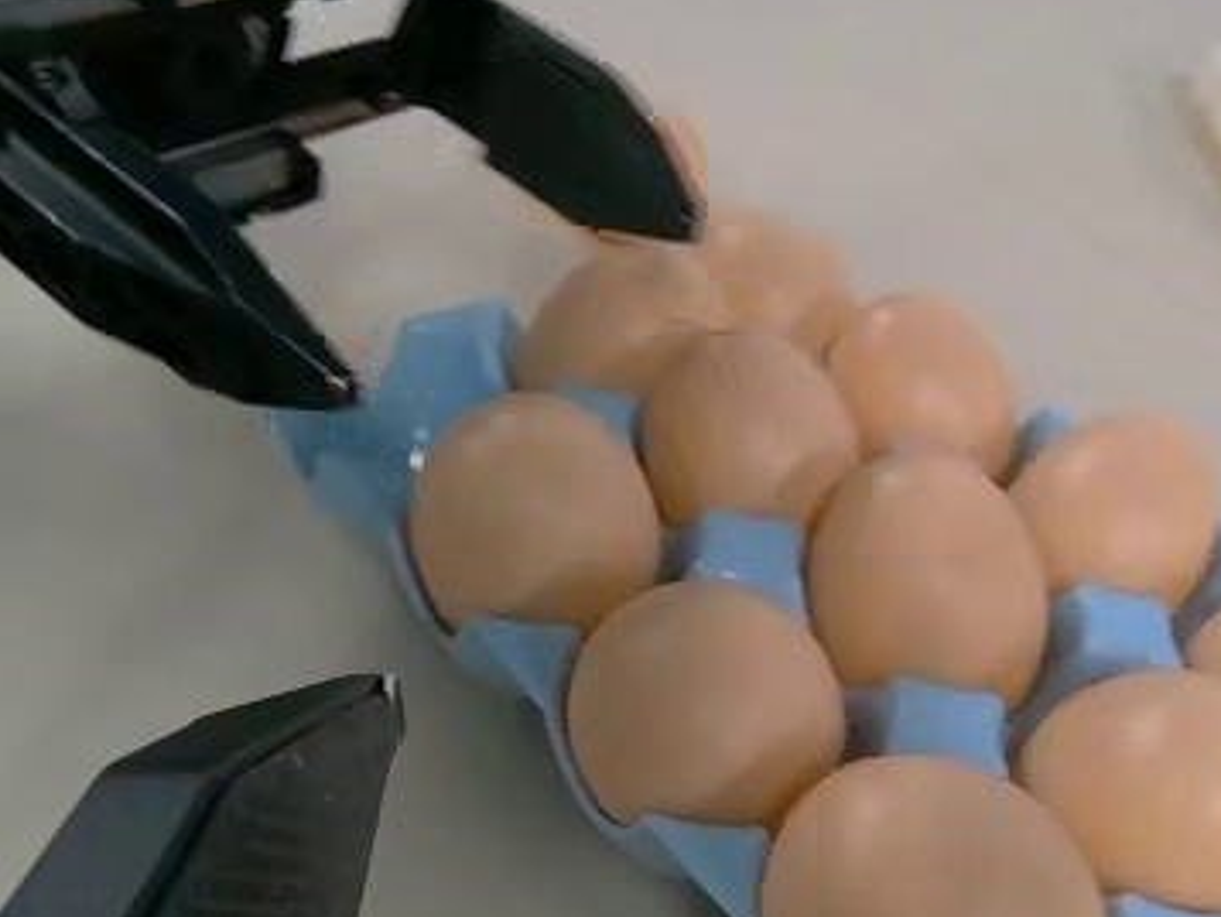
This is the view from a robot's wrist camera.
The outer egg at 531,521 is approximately 3.9 cm in width.
